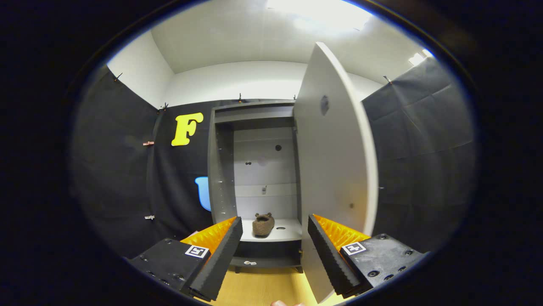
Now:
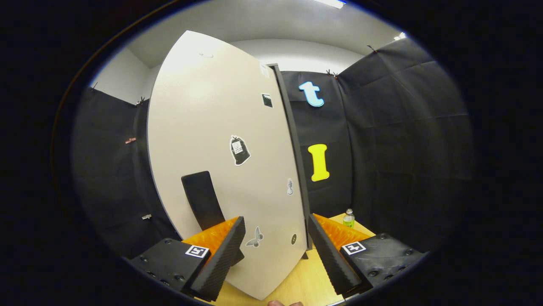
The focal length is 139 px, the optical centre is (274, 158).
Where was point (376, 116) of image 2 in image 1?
[383, 149]
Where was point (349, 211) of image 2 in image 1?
hidden
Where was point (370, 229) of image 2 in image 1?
hidden
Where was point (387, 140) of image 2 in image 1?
[391, 172]
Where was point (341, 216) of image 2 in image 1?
hidden
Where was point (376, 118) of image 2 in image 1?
[383, 152]
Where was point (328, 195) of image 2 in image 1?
hidden
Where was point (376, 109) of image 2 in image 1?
[384, 142]
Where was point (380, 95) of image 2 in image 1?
[389, 129]
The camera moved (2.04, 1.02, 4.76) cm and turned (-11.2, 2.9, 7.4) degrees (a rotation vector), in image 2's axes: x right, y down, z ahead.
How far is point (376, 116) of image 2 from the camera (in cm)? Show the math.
Same point in image 1: (383, 149)
Lens distortion: too large to triangulate
Depth by eye ≈ 74.8 cm
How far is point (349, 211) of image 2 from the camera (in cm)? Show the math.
Same point in image 1: hidden, so can't triangulate
Depth by eye ≈ 54.7 cm
